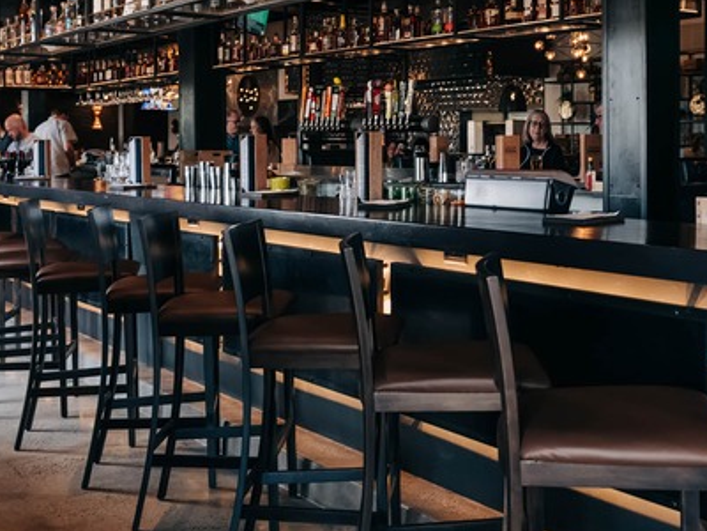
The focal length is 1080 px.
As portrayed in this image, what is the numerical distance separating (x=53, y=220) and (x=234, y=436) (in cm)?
413

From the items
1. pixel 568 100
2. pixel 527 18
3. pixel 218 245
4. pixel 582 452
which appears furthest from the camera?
pixel 568 100

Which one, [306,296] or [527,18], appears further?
[527,18]

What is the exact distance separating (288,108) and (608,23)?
351 inches

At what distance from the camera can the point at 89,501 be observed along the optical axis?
3812 mm

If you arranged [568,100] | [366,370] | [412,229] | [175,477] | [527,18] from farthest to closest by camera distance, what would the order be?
[568,100] > [527,18] > [175,477] > [412,229] > [366,370]

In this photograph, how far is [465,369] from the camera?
2.45m

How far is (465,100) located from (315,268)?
264 inches

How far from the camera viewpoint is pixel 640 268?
2527 mm

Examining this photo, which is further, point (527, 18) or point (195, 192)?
point (527, 18)

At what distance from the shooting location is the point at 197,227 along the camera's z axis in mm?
5261

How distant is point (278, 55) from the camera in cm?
964

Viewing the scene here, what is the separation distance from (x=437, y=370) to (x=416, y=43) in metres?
6.14

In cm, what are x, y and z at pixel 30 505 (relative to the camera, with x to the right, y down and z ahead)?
(-112, 83, 377)

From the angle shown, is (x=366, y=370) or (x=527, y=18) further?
(x=527, y=18)

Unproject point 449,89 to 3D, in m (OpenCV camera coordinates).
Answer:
(0.96, -1.75, 10.69)

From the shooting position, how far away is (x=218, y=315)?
3392 mm

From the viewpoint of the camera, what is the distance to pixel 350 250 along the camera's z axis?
2.43 metres

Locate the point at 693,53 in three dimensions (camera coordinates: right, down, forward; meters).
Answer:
(3.79, -2.35, 11.87)

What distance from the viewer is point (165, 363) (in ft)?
18.7

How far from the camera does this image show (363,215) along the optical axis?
11.8 ft

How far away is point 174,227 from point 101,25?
4015mm

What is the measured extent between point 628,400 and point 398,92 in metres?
8.29
